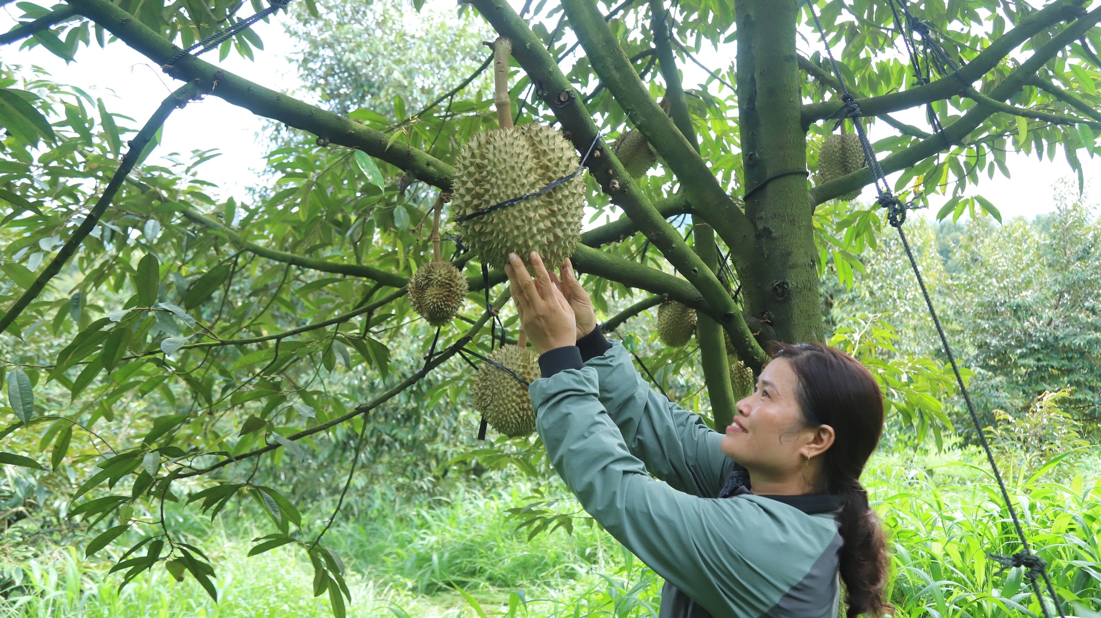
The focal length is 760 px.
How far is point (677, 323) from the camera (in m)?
2.18
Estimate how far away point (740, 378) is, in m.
2.15
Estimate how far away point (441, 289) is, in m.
1.51
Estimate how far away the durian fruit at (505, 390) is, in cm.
153.7
